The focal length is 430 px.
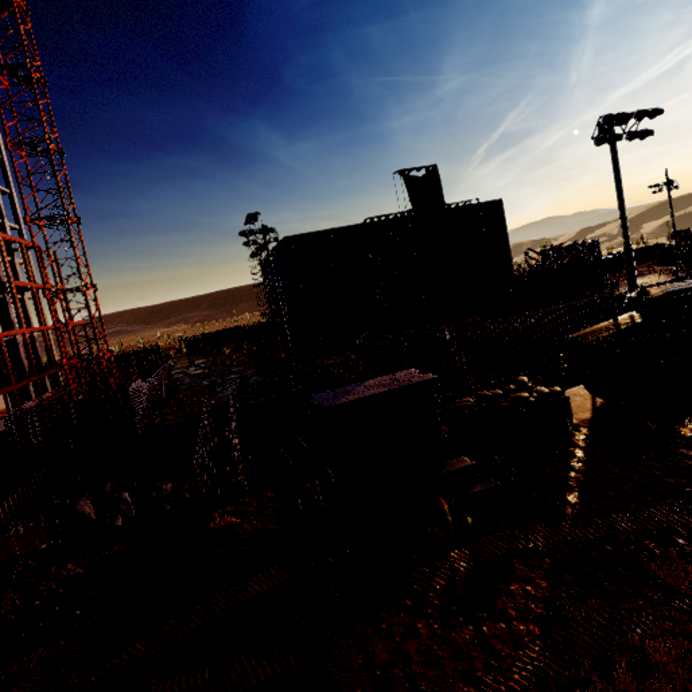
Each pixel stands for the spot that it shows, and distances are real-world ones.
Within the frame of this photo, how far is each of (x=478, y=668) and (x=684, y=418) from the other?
1139 cm

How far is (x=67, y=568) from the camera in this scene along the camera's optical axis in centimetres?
1313

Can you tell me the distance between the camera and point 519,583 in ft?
31.1

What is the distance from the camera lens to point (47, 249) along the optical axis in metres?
27.8

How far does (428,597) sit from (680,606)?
175 inches

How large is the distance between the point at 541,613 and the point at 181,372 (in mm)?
45786

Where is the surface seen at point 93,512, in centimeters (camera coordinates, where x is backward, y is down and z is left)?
(-2328, 881, 1362)

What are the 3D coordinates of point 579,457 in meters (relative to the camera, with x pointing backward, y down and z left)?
(-13.94, 3.34, -7.16)

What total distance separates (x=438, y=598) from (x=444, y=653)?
51.0 inches

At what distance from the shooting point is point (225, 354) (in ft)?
185

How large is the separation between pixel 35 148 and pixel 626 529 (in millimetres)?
37641

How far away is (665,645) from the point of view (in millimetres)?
7663

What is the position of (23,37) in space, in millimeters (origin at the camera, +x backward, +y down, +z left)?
(-26050, -20486, 21344)

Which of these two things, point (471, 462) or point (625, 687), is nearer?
point (625, 687)

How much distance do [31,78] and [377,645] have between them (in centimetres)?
3636

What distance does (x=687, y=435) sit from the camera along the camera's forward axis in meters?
14.1

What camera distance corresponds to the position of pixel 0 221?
4214 centimetres

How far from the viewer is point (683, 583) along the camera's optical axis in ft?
28.8

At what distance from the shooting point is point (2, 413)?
41.6m
